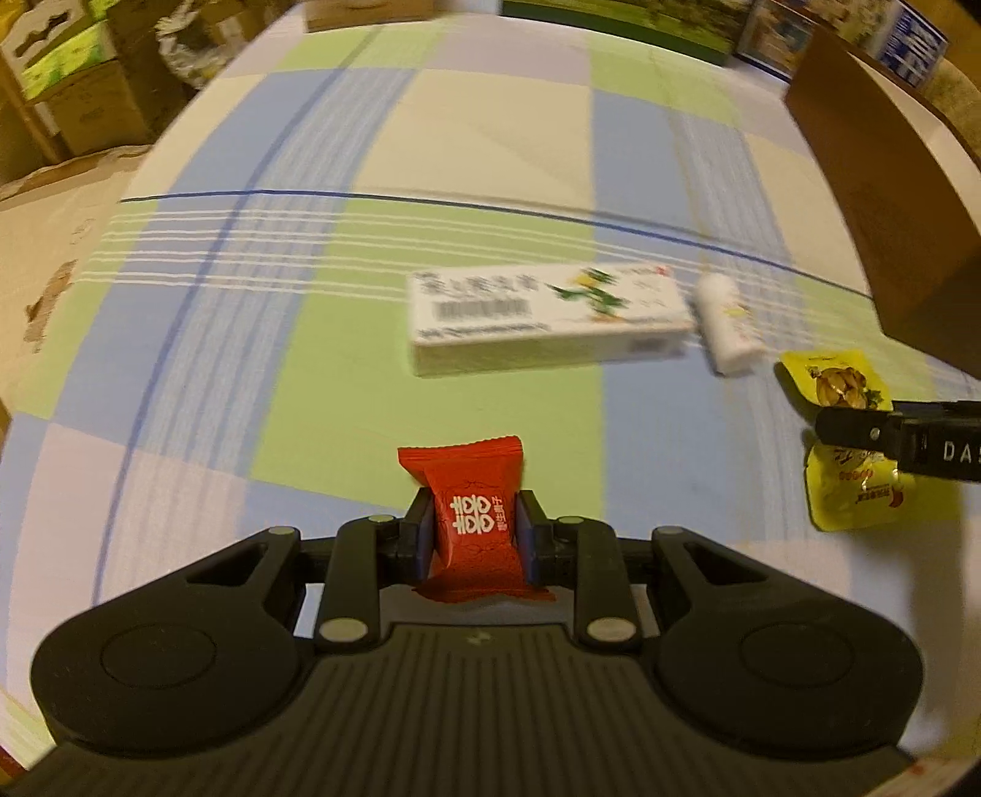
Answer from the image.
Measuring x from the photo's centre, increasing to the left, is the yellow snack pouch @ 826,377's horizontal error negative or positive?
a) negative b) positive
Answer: a
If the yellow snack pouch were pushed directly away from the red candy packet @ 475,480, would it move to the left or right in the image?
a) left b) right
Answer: b
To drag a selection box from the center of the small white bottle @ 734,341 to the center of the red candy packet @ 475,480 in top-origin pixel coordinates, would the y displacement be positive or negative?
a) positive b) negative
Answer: a
